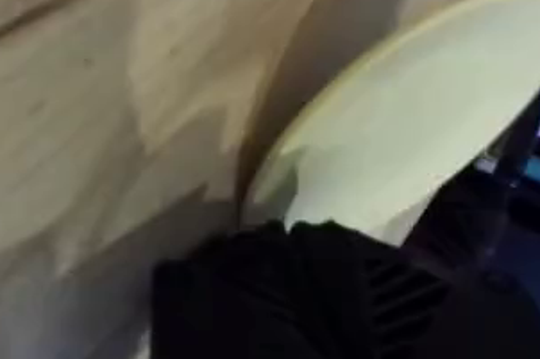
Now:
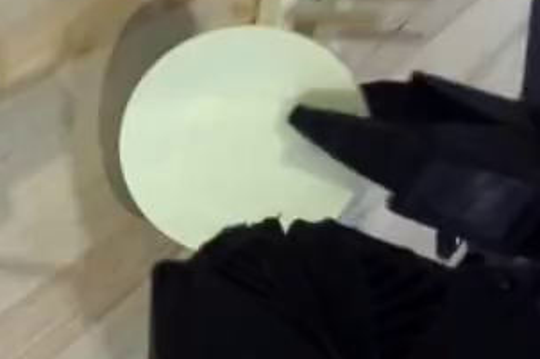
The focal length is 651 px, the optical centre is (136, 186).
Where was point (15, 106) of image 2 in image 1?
out of view
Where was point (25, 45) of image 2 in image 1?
out of view
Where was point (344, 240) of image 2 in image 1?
on the gripper
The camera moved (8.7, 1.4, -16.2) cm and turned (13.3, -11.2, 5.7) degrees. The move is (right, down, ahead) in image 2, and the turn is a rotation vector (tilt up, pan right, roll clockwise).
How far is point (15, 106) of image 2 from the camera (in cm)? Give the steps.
In image 1: out of view, so can't triangulate
Estimated depth ≈ 27.9 cm
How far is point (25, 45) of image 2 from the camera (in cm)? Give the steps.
In image 1: out of view, so can't triangulate
Estimated depth ≈ 27.5 cm
